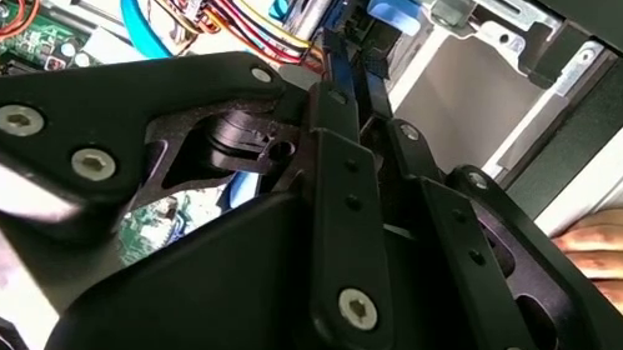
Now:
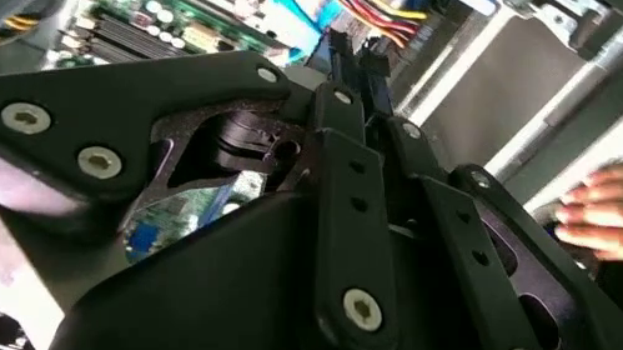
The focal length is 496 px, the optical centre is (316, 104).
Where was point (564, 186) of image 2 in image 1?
hidden
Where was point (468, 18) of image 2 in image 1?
[396, 42]
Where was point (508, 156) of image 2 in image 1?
hidden
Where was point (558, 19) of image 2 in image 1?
[503, 38]
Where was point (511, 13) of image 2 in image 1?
[445, 33]
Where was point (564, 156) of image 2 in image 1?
[527, 207]
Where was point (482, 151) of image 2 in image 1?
hidden
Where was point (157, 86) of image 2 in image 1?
on the gripper
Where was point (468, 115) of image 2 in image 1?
hidden
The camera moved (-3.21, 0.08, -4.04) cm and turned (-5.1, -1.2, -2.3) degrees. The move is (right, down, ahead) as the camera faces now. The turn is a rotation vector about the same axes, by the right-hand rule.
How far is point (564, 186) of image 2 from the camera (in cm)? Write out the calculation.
Same point in image 1: hidden, so can't triangulate
Depth ≈ 46.0 cm
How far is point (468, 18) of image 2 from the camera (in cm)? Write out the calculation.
Same point in image 1: (396, 42)
Lens distortion: small
Without the rotation = (396, 42) rotated by (5.1, 1.2, 2.3) degrees = (411, 0)
Parallax in x = 411 − 468 = -57 px
Pixels from centre = 411 − 316 = 95 px
Depth = (focal length × move right − pixels from centre × move ahead) ÷ parallax = (496 × (-3.21) − 95 × (-4.04)) ÷ (-57) = (-1592.16 − (-383.8)) ÷ (-57) = -1208.36 ÷ (-57) = 21.2 cm
